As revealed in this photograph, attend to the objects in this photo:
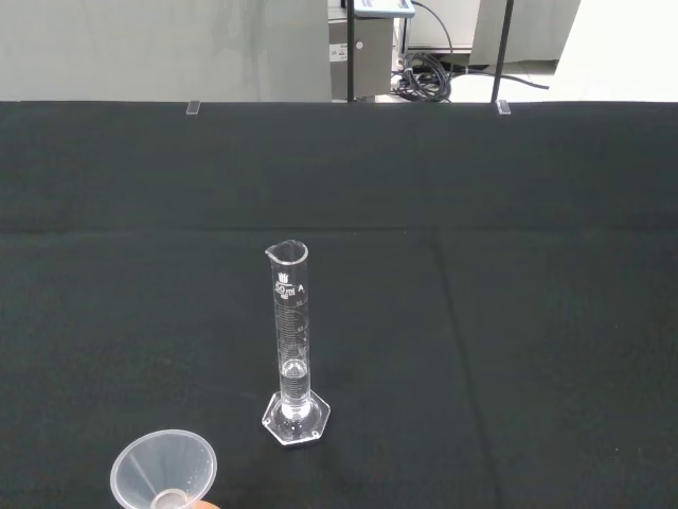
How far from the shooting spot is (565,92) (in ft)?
6.77

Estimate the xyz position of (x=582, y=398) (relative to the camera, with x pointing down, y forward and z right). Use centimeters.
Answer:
(13.5, 61.5, 22.6)

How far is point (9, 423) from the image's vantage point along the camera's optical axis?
58.0cm

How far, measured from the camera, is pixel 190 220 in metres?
0.81

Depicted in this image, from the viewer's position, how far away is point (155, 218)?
0.81 metres

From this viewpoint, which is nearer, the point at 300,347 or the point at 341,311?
the point at 300,347

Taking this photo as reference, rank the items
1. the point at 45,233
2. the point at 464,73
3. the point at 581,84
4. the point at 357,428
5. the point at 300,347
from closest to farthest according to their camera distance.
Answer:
the point at 300,347 < the point at 357,428 < the point at 45,233 < the point at 581,84 < the point at 464,73

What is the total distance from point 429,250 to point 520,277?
0.11 metres

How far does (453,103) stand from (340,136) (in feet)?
0.71

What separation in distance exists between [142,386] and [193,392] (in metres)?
0.05

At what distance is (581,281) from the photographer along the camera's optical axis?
74.0 cm

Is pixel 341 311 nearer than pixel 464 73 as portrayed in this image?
Yes

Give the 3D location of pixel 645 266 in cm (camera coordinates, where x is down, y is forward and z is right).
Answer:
(1.3, 76.2, 35.4)

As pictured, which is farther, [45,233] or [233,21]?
[233,21]

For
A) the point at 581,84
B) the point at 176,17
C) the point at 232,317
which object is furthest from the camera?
the point at 581,84

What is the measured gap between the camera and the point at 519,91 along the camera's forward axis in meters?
2.66

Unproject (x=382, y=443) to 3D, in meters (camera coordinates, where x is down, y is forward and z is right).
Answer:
(0.166, 0.572, 0.036)

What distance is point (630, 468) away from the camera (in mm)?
561

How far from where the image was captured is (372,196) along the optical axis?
85.9cm

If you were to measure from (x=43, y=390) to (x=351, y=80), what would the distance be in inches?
62.05

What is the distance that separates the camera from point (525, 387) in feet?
2.04

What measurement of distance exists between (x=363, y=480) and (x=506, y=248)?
35.7 centimetres

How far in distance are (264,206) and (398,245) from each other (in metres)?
0.19
